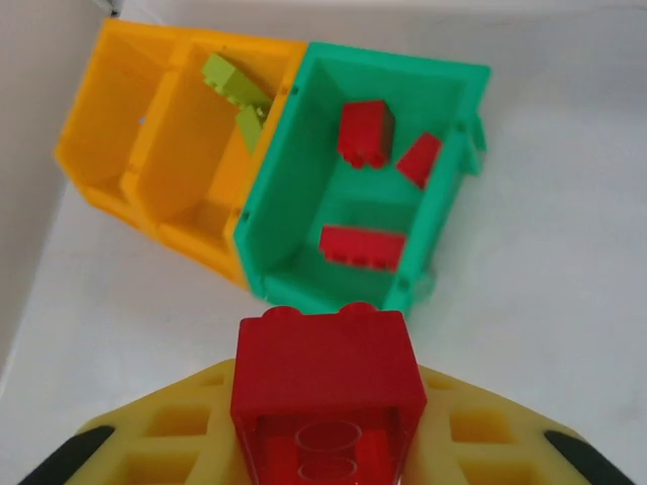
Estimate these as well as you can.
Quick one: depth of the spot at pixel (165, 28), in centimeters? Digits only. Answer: 33.2
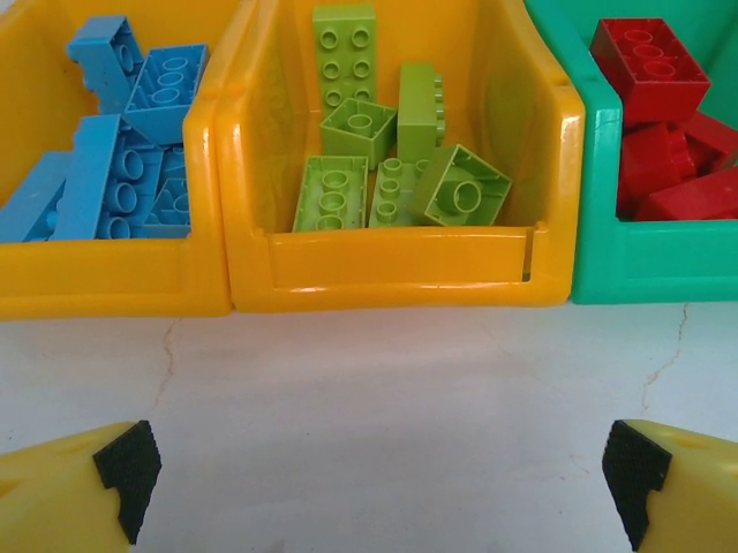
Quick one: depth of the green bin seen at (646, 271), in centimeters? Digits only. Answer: 15.3
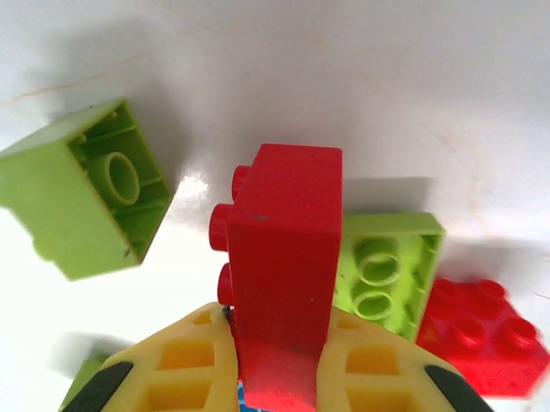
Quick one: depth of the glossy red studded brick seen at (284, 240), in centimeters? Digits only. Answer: 5.6
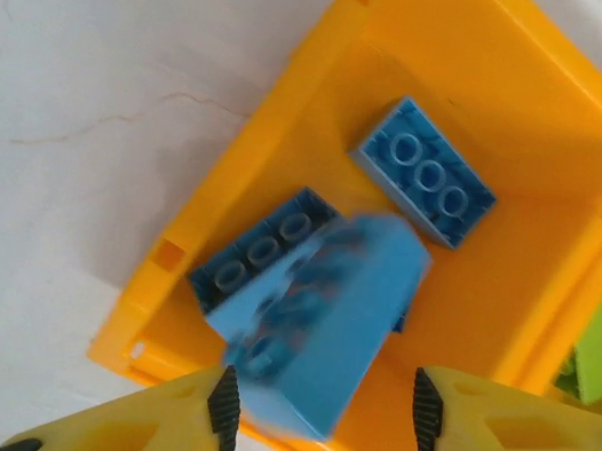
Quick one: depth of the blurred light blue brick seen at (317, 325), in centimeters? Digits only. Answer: 11.8
